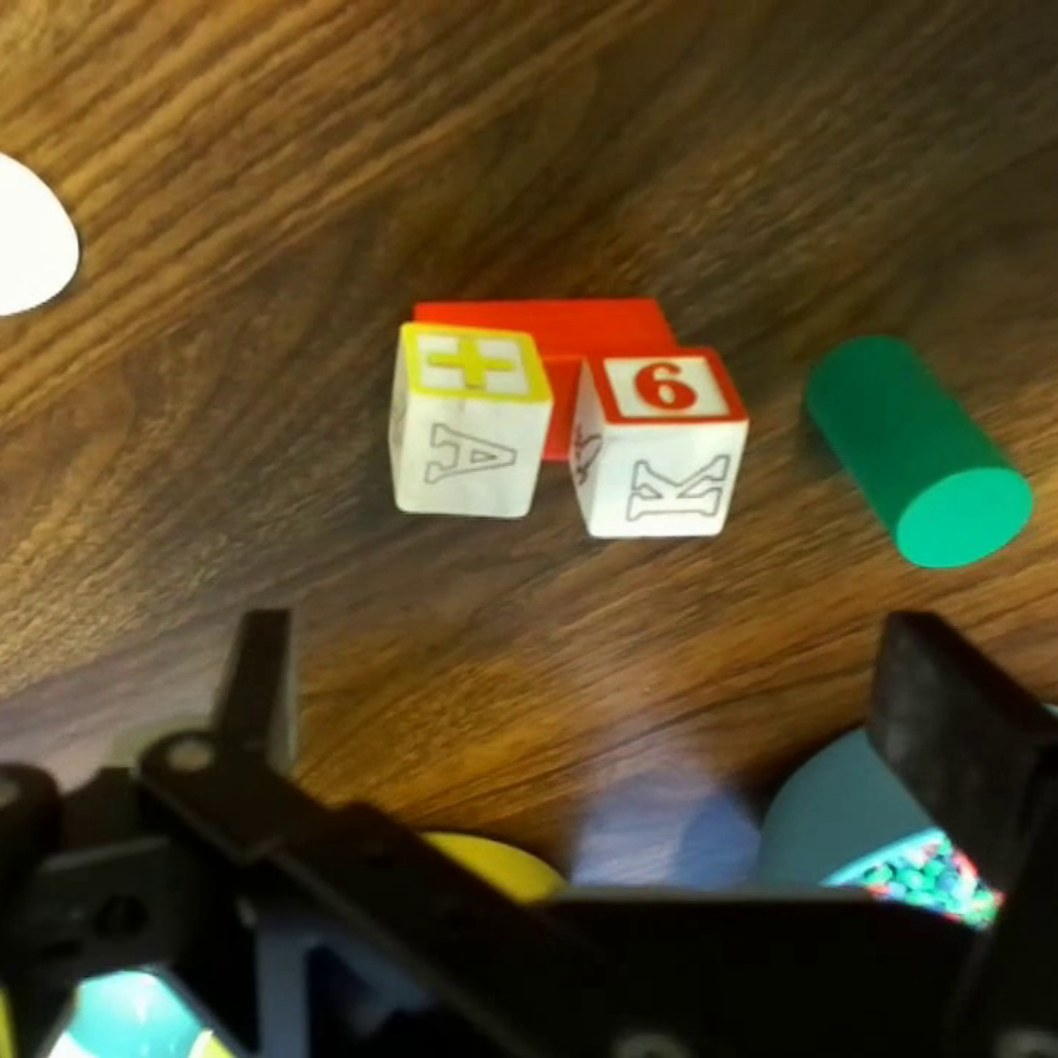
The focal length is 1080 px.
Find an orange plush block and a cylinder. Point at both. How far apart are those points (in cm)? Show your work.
Orange plush block: at (582, 328), depth ≈ 25.1 cm
Cylinder: at (948, 494), depth ≈ 23.1 cm
Gap in the image plane ≈ 8.4 cm
Depth gap = 25.1 − 23.1 = 2.0 cm
Total distance = √(gap in the image plane² + depth gap²) = √(8.4² + 2.0²) = 8.6 cm
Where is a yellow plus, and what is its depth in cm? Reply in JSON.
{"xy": [465, 357], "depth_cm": 22.4}
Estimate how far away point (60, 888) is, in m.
0.108
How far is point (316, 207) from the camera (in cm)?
24.8
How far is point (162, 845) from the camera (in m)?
0.111
